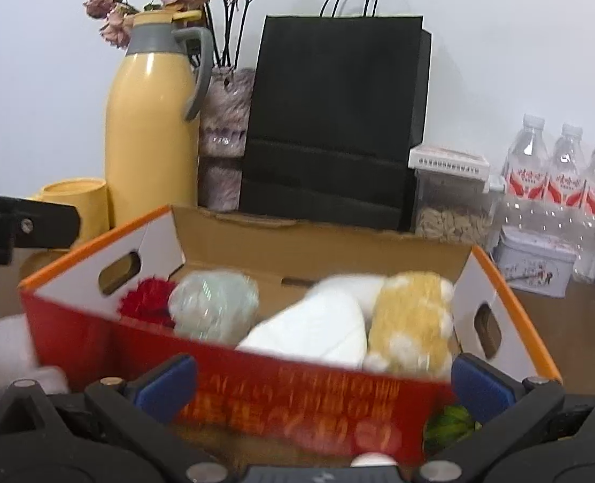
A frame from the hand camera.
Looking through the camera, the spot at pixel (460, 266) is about thirty-eight centimetres away.
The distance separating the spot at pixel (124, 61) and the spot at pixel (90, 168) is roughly fifty-six centimetres.
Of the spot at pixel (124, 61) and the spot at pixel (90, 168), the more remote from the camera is the spot at pixel (90, 168).
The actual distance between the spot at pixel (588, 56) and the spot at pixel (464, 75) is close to twenty-one centimetres.
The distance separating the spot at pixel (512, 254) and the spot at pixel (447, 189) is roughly twelve centimetres.
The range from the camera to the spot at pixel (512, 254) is forty-five centimetres.
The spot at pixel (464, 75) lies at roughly fifty-three centimetres from the camera.
